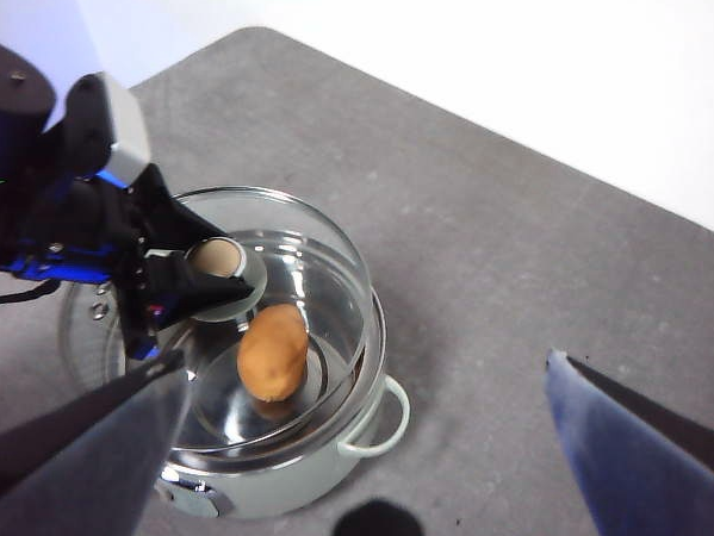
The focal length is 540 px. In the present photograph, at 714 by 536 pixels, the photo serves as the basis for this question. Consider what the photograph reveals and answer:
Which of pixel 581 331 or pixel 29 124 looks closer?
pixel 29 124

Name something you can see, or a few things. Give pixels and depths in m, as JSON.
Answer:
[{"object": "orange-brown potato", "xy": [272, 353], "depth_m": 0.486}, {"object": "pot", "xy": [335, 450], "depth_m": 0.427}, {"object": "lid", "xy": [314, 256], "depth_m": 0.515}]

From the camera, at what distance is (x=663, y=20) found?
60.1 centimetres

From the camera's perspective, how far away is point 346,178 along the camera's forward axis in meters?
0.770

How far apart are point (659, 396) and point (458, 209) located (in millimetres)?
330

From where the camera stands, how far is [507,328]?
0.625 metres

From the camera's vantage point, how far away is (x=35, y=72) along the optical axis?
0.285m

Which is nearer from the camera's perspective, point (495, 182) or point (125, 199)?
point (125, 199)

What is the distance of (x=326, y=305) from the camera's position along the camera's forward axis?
532mm

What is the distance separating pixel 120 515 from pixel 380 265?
582mm

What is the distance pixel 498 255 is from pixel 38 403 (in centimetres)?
54.6

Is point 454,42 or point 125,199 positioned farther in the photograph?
point 454,42

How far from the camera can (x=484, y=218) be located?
28.61 inches

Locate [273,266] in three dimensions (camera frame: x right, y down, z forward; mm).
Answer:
(-81, -2, 525)

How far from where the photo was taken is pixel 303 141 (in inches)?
32.20

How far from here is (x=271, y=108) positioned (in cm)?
86.4

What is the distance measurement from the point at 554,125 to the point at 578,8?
165 millimetres

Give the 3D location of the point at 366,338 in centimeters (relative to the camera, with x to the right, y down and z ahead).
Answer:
(0.8, 6.1, 46.3)
